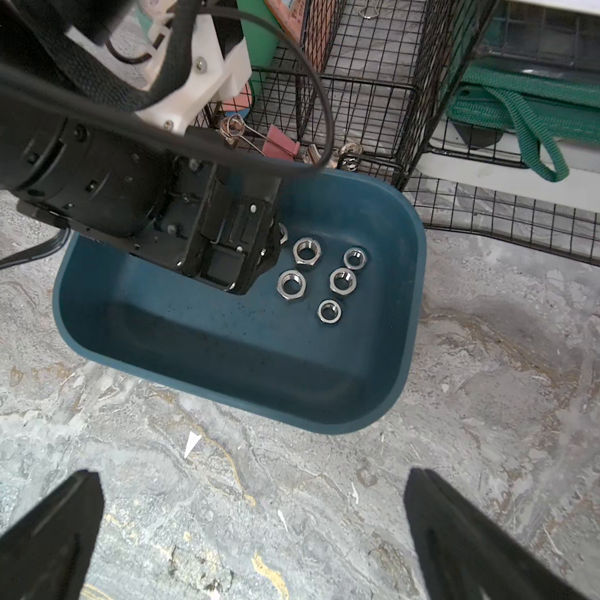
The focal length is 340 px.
Input: Sideways distance, fingertips to the silver nut @ (x=290, y=280)? I need it in centimeters. Return JSON. Count right as positive.
Output: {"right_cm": 2.6}
Input: gripper pushed 50 centimetres where it points... still short of the silver nut @ (x=290, y=280)? Return JSON.
Output: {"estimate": false}
